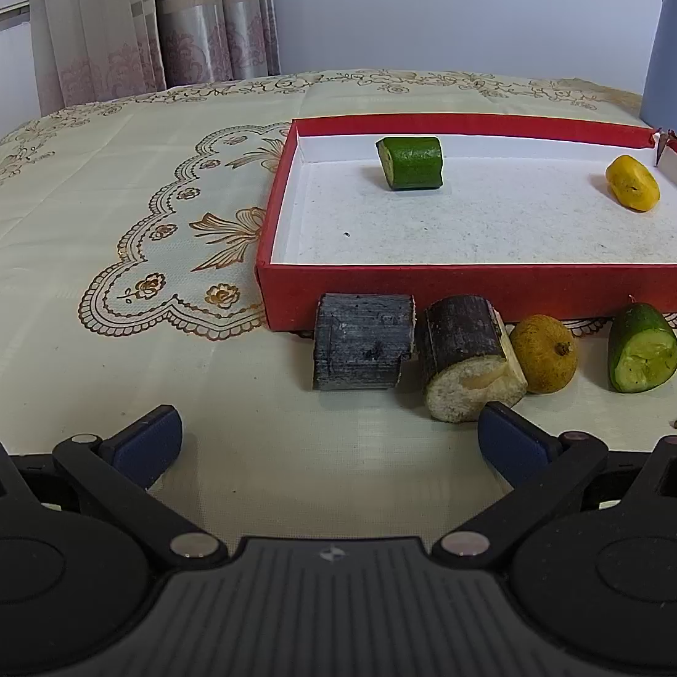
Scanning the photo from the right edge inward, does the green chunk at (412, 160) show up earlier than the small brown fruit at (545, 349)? No
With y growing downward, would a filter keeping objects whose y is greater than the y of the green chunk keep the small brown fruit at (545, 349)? Yes
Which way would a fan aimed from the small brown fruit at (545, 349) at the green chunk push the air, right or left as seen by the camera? Left
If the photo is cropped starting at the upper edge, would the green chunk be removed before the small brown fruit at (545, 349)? Yes
